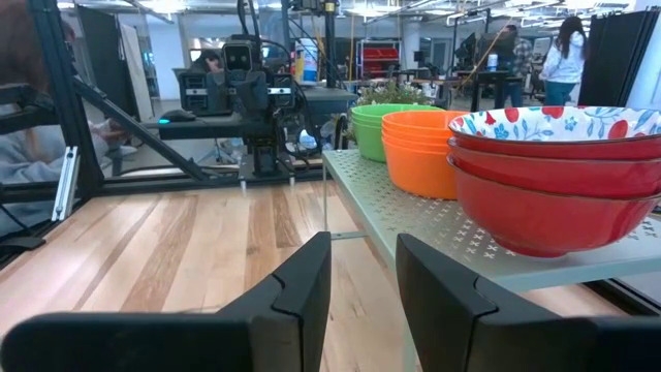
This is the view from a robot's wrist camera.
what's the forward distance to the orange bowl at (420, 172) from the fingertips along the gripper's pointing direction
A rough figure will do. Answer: 20 cm
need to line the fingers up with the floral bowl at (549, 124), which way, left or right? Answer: right
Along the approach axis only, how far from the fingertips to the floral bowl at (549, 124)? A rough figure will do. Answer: 16 cm
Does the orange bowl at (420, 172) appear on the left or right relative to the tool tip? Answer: right
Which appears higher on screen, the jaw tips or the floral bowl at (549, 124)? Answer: the floral bowl at (549, 124)
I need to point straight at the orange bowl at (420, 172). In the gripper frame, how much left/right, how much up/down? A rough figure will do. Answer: right 7 cm, down 4 cm
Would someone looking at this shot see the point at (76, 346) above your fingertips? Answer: no
